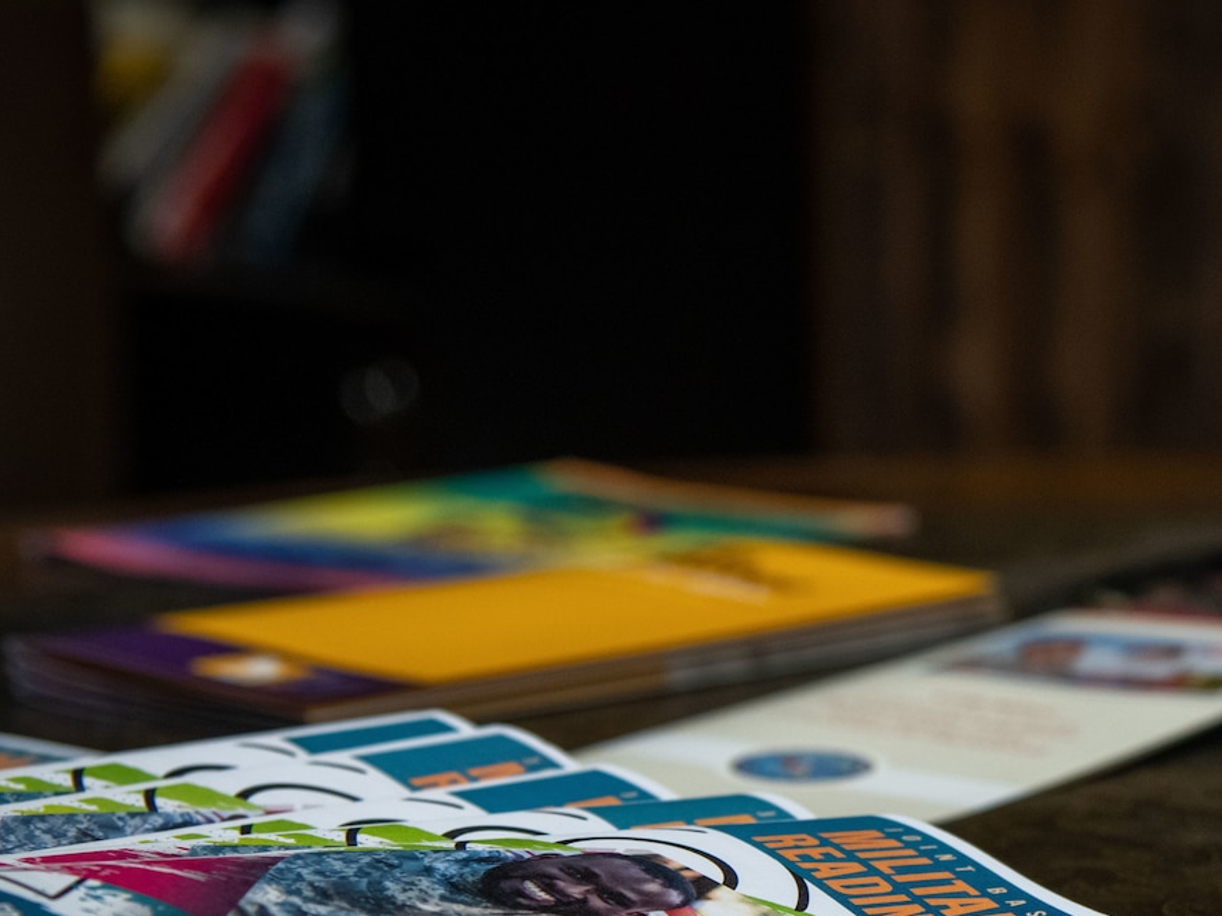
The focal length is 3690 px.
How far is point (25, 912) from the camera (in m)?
0.74
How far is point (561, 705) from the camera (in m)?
1.01
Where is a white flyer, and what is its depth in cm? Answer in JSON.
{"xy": [1000, 710], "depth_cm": 100.7}
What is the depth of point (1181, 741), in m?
0.98
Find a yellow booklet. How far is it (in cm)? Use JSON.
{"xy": [576, 612], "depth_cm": 109.2}
